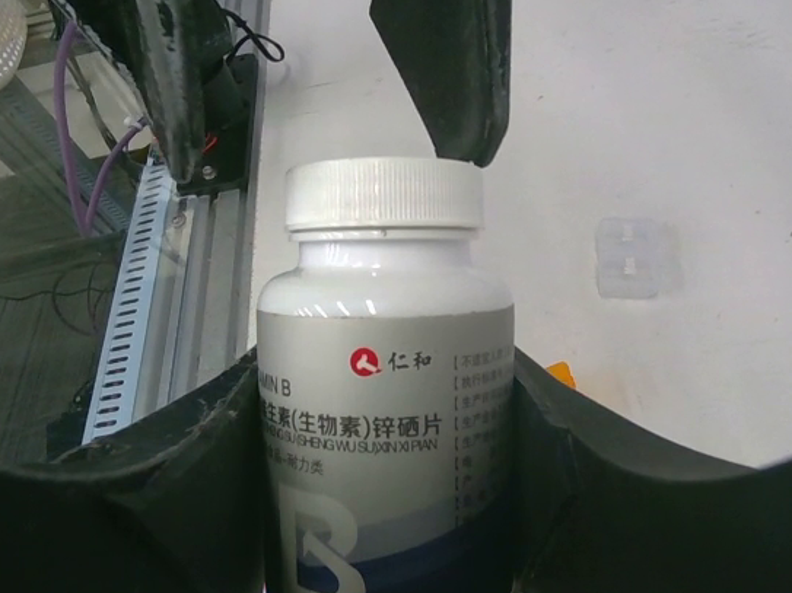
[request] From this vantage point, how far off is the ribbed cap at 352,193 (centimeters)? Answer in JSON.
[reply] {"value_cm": 9.4}
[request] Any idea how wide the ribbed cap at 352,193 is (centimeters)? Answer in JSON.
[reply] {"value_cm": 1.2}
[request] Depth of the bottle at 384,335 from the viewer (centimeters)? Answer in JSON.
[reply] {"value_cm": 8.9}
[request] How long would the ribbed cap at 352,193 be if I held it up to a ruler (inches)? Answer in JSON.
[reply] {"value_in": 1.4}
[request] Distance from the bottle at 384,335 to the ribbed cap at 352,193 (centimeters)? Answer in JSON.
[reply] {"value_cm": 2.4}
